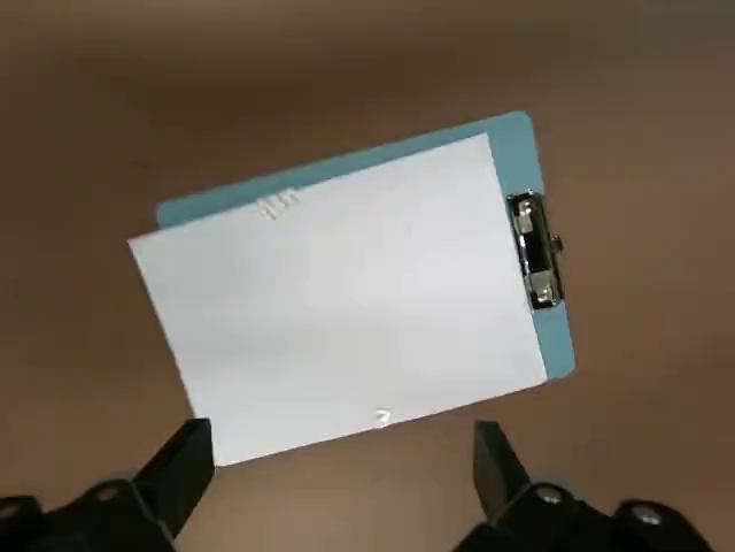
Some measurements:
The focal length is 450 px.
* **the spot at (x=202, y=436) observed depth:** 5.3 inches
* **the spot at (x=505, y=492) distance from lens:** 4.1 inches
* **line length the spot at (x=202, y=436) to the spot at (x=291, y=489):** 11.9 inches
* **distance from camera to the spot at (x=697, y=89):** 13.5 inches
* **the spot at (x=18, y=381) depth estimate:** 15.1 inches
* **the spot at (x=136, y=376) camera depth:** 15.1 inches
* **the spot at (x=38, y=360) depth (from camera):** 15.0 inches
